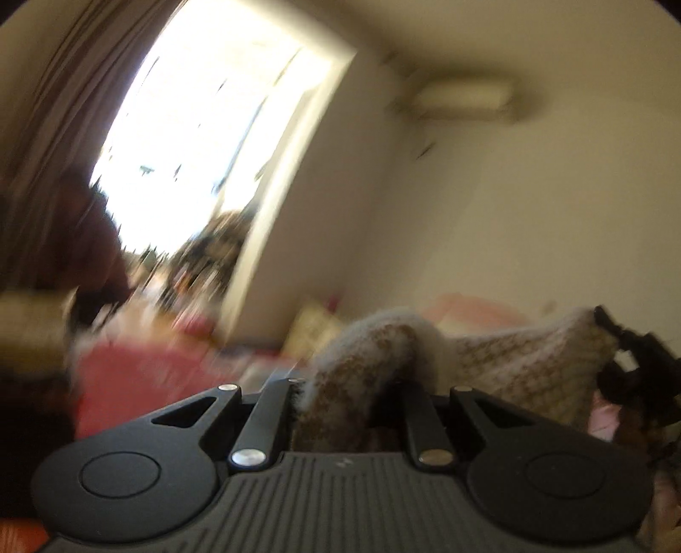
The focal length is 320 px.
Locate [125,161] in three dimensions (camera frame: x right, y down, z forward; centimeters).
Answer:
(-223.0, -132.7, 247.4)

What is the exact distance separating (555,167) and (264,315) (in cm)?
221.5

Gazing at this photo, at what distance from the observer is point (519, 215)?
1644 millimetres

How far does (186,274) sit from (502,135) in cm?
258.9

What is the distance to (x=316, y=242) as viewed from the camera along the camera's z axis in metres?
2.315

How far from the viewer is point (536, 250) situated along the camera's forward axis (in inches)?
60.39

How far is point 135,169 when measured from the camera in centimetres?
257.0

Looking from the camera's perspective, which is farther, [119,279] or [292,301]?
[292,301]

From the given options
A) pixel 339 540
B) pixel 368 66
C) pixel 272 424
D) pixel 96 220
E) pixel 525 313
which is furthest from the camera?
pixel 368 66

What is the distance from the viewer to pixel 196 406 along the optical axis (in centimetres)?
7.6

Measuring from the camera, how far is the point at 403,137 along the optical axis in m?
2.465

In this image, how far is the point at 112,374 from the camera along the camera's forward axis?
0.639 m

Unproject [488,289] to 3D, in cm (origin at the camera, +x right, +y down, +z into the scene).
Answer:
(84.5, -0.7, 169.4)

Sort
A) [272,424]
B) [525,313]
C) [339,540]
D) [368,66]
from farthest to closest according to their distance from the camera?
[368,66], [525,313], [272,424], [339,540]

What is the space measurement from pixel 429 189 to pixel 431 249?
1.606ft

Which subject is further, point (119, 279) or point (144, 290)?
point (144, 290)

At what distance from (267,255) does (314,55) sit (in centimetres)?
170.1

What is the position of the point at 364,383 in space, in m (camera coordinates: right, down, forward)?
(0.006, 0.027, 0.088)

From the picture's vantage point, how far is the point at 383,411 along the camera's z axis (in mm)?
89

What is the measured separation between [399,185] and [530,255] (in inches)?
47.96

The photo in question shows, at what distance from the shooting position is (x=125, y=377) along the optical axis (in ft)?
2.184

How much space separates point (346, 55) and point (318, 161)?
921 millimetres

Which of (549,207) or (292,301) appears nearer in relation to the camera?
(549,207)
